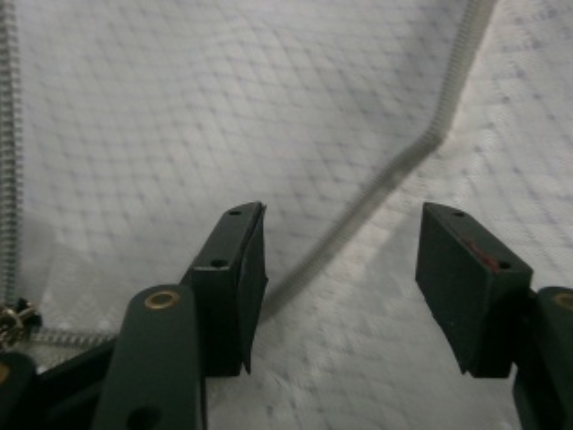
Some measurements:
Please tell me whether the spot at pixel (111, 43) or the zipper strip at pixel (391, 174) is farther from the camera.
The spot at pixel (111, 43) lies farther out.
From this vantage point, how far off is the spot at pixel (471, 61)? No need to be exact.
Maybe 13 cm.
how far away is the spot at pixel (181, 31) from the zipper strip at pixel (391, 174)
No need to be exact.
It comes to 9 cm.
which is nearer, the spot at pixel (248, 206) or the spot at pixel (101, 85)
The spot at pixel (248, 206) is closer.
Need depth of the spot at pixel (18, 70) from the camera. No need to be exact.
14 cm from the camera.
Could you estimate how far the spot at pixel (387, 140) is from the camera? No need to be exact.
I'd say 12 cm.
